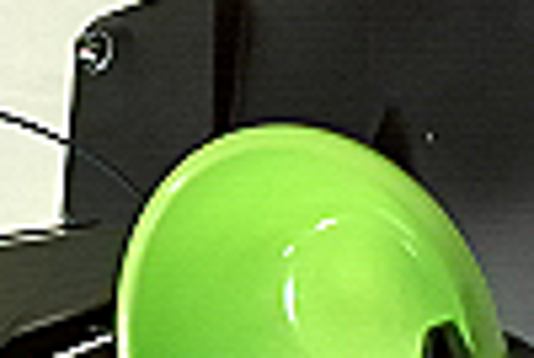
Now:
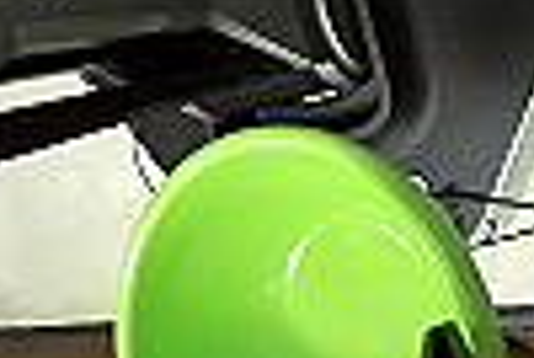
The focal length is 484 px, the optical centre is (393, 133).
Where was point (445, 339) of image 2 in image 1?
on the gripper
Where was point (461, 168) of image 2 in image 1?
out of view
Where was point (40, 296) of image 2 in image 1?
out of view
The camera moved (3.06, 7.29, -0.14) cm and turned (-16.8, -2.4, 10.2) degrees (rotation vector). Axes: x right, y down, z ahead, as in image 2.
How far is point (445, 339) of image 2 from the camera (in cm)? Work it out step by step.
In image 1: it moves with the camera, so can't triangulate
Depth by eye ≈ 12.4 cm
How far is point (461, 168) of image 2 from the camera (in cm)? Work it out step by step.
In image 1: out of view, so can't triangulate
Depth by eye ≈ 41.7 cm
